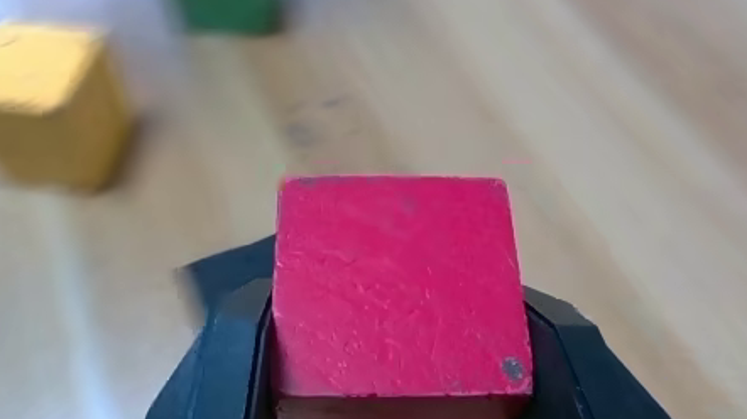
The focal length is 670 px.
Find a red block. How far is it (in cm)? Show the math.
Pixel: (401, 360)
Edge pixels: (274, 316), (524, 316)
Size in pixels = 524 - 274 = 250 px
Actual size ~ 4.0 cm
Depth = focal length * actual size / size in pixels = 670 * 4.0 / 250 = 10.7 cm
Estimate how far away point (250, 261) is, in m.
0.21
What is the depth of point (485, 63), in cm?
25.6
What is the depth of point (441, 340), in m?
0.10
